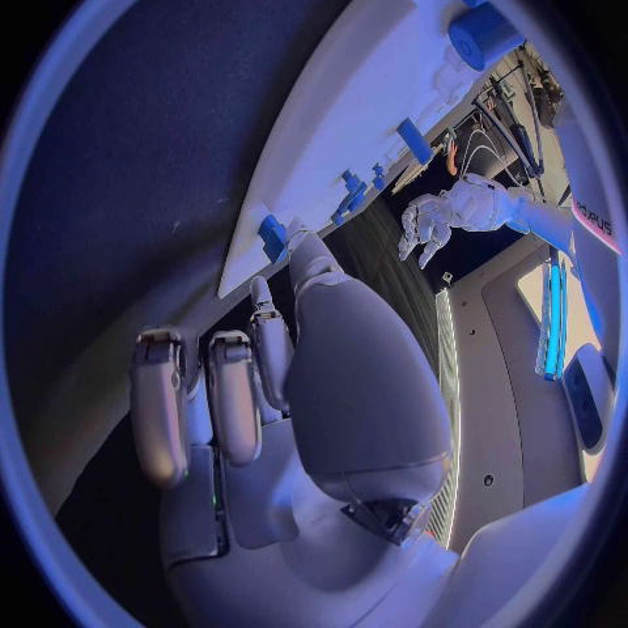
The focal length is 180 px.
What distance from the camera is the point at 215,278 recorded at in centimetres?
14.4

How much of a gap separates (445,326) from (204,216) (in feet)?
8.549

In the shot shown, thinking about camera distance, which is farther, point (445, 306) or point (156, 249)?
point (445, 306)

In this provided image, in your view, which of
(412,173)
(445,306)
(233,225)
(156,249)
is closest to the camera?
(156,249)

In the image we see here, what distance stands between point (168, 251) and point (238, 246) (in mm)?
55

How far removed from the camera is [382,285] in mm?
1237

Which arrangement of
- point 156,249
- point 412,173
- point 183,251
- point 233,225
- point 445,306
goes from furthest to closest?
point 445,306 > point 412,173 > point 233,225 > point 183,251 > point 156,249

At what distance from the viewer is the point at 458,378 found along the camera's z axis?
4.323 feet

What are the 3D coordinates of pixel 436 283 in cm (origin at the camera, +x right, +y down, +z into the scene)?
(210.0, -40.1, 245.2)

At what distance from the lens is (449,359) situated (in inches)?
60.88

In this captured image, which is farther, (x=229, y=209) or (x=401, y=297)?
(x=401, y=297)

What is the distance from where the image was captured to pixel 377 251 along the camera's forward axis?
4.545 feet

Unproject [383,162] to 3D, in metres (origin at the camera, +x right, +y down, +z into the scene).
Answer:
(0.125, -0.202, 0.238)

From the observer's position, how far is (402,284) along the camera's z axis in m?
1.541

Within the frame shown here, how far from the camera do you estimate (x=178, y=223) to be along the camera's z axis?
0.223 ft

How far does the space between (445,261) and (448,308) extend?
2.202ft

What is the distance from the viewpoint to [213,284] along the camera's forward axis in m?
0.150

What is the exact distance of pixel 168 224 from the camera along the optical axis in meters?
0.063

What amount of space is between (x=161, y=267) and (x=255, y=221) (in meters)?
0.067

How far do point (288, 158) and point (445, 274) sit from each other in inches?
126.76

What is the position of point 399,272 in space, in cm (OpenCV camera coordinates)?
(89.6, -32.4, 159.5)

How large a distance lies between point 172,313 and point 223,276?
0.052 m

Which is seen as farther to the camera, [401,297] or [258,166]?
[401,297]
